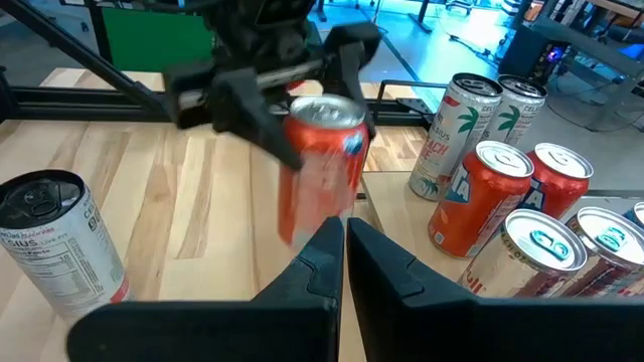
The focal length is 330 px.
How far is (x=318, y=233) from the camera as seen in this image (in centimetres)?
9.0

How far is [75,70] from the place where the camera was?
2.121ft

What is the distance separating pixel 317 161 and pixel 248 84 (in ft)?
0.230

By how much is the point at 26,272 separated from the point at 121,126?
36.7 centimetres

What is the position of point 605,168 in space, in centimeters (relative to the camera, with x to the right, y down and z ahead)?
(197.0, -5.9, 222.7)

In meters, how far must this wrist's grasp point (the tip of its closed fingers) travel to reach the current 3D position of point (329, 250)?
0.032

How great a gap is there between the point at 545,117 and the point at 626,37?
3.009ft

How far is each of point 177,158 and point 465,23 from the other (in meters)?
4.837

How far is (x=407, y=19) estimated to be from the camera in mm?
4443

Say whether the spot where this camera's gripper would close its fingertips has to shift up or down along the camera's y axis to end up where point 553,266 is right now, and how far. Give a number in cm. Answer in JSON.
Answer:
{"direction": "down", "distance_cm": 3.7}

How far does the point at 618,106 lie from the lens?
2.575 metres

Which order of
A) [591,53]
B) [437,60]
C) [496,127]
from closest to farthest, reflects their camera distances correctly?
[496,127] < [591,53] < [437,60]

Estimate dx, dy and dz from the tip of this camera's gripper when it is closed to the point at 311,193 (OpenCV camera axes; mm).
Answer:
(-17, -7, 127)

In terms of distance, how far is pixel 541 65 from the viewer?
9.625 feet

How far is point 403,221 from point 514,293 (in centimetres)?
18.0

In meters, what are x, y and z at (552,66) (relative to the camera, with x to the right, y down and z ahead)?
(2.132, -1.008, 2.953)

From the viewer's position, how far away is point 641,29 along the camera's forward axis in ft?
8.565

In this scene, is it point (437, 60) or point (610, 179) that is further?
point (437, 60)

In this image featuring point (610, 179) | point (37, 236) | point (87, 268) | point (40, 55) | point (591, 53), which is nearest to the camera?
point (37, 236)

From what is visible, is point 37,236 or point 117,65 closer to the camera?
point 37,236

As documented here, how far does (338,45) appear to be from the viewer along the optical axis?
0.901 feet

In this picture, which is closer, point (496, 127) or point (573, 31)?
point (496, 127)

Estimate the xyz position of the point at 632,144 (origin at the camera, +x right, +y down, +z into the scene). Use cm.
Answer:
(247.3, -25.8, 255.5)

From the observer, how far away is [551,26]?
2955mm

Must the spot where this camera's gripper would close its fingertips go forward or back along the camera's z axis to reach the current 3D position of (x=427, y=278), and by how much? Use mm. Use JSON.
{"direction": "back", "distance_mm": 44}

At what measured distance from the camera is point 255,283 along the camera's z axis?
35.9 centimetres

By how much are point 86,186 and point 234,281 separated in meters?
0.183
